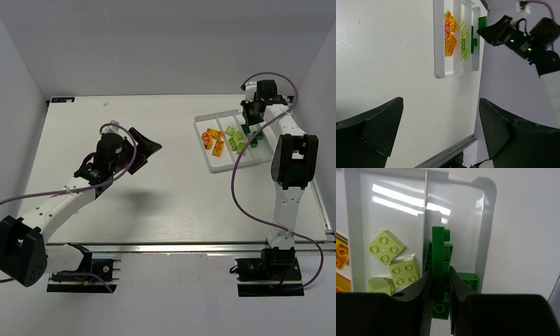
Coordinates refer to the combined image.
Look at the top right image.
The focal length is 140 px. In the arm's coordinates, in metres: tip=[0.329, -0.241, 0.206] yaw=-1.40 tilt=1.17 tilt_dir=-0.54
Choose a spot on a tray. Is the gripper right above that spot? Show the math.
Tray: at (438, 52)
Spot straight below the gripper: (357, 87)
Offset right in the image: about 0.217 m
Offset up in the image: about 0.082 m
Image right, in the arm's axes = (cos(yaw), sin(yaw)) = (cos(-1.40), sin(-1.40)) = (0.170, -0.985)
Image up, in the arm's axes = (-sin(yaw), cos(yaw)) = (0.985, 0.170)
Move = offset right * image right + offset up * image up = 0.217 * (0.170, -0.985) + 0.082 * (0.985, 0.170) = (0.118, -0.200) m
Goal = tip + move = (0.329, -0.241) + (0.118, -0.200) = (0.447, -0.441) m
Distance to move = sqrt(0.118^2 + (-0.200)^2) = 0.232 m
Lined up (within 0.02 m)? 0.232 >= 0.02, so no
